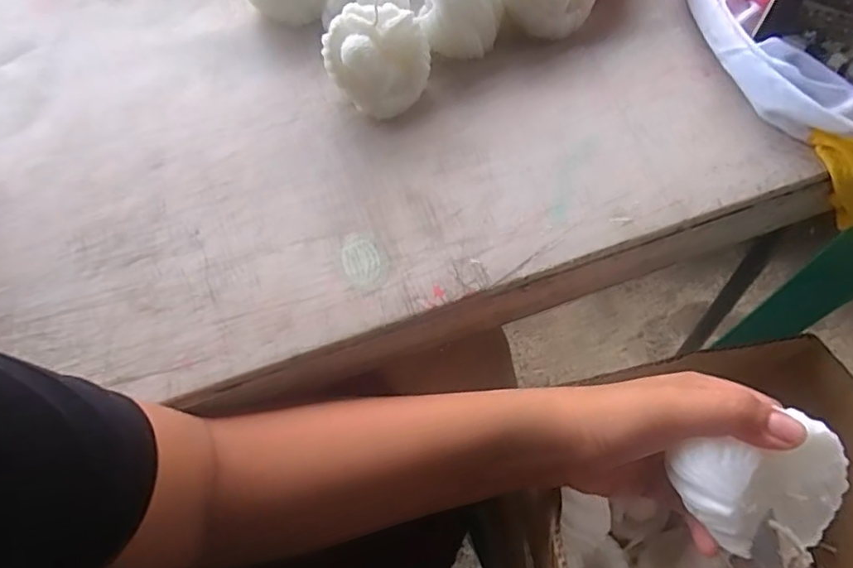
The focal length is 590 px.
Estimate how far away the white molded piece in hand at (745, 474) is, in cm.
26.0
